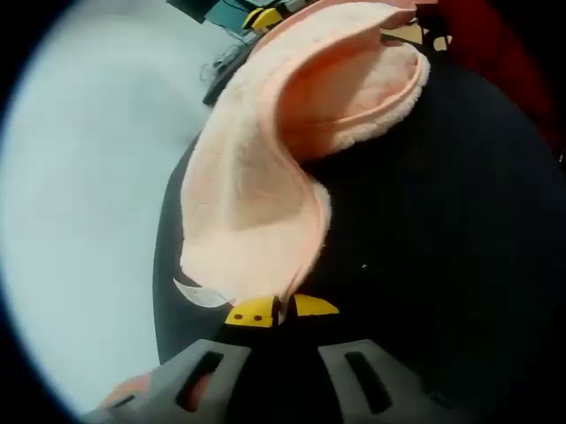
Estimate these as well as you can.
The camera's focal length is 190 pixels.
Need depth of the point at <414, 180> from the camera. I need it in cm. About 9.5 cm from the camera.
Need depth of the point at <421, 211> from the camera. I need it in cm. About 8.7 cm from the camera.
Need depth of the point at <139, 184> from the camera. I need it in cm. About 46.5 cm from the camera.
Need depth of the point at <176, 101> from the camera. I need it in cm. About 73.2 cm from the camera.
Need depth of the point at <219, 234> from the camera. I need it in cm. About 16.5 cm from the camera.
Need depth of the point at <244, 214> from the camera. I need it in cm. About 14.6 cm from the camera.
